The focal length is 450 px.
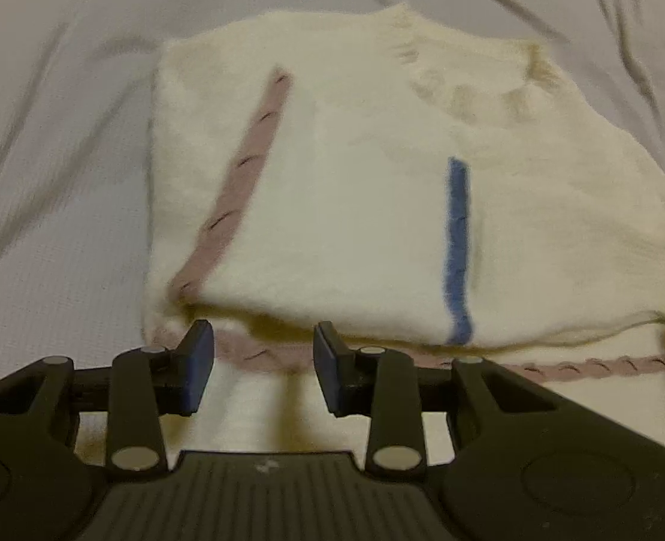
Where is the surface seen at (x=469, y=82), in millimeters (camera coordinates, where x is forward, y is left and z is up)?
(300, -105, 135)

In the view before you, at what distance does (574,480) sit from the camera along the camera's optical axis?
0.185 ft

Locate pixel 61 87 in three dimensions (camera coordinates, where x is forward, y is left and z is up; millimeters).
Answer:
(204, 151, 102)

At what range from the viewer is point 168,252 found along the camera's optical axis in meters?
0.185

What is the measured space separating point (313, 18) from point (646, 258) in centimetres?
31.8

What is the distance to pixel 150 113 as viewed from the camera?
0.214 meters

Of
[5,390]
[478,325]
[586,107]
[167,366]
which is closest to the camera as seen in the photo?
[5,390]

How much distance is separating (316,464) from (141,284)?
0.483 feet

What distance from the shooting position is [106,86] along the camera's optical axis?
21.3 centimetres

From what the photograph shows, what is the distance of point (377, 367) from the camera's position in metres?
0.107

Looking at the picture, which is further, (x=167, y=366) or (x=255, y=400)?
(x=255, y=400)

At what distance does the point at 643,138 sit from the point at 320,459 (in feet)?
1.532

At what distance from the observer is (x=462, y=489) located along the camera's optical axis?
58 mm

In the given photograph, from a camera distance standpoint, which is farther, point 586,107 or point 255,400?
point 586,107

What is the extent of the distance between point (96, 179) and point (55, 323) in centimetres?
7.5

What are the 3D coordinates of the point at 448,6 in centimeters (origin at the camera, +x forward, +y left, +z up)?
(32.5, -10.6, 21.9)

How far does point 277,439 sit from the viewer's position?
176 millimetres

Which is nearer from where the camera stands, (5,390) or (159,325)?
(5,390)

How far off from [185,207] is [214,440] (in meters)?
0.102

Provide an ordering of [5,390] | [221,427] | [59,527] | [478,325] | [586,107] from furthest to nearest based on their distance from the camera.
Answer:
[586,107] → [478,325] → [221,427] → [5,390] → [59,527]

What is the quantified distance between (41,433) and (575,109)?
1.321 ft

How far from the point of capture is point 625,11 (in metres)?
0.428

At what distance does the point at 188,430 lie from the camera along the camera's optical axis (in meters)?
0.162
